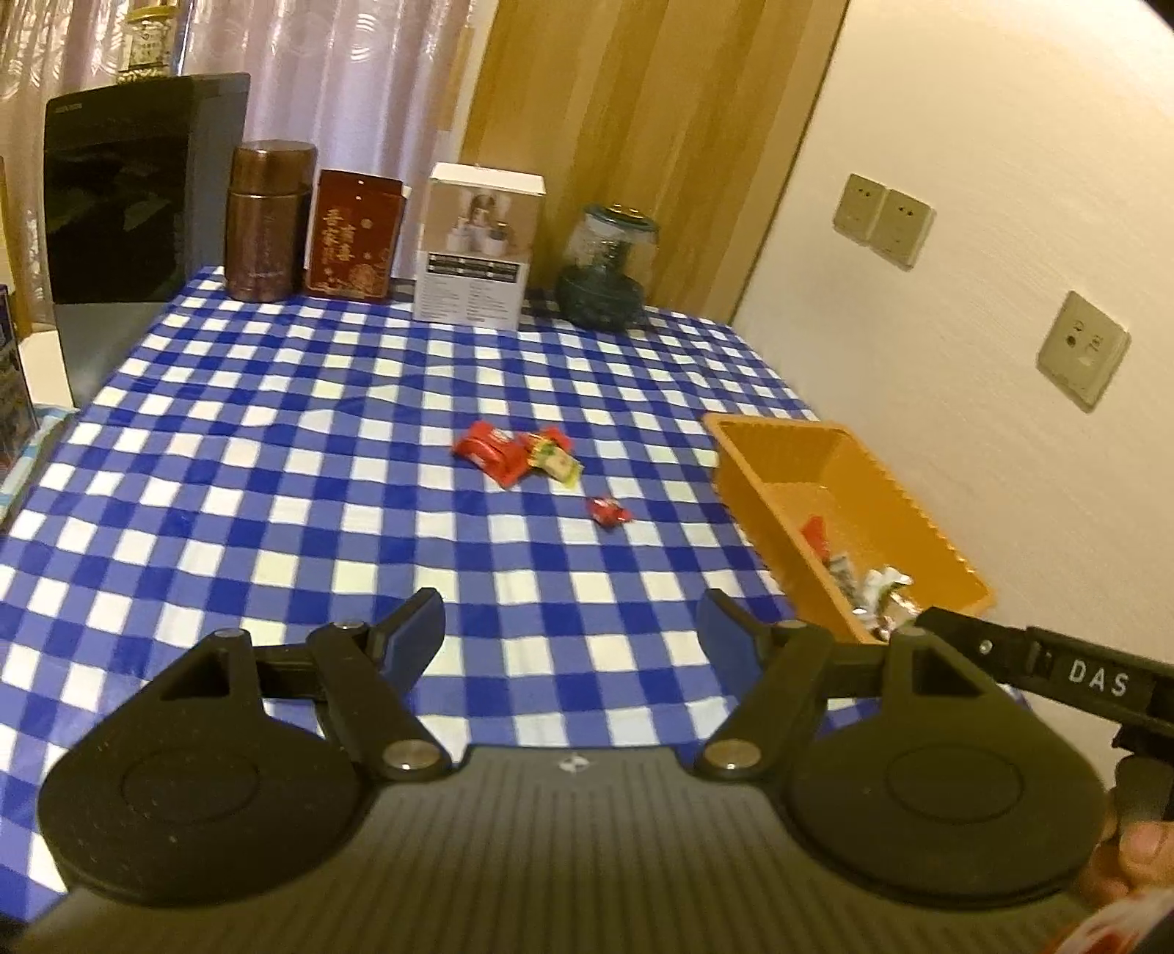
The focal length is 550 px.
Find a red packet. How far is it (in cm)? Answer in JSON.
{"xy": [486, 445], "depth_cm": 45.0}
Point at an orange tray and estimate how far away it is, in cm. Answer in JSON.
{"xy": [780, 472], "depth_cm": 54.6}
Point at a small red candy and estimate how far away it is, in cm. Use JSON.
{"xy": [605, 511], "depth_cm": 43.0}
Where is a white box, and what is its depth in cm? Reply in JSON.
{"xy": [475, 249], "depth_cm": 60.3}
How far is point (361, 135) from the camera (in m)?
1.242
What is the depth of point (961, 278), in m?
0.481
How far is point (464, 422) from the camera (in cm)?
50.4
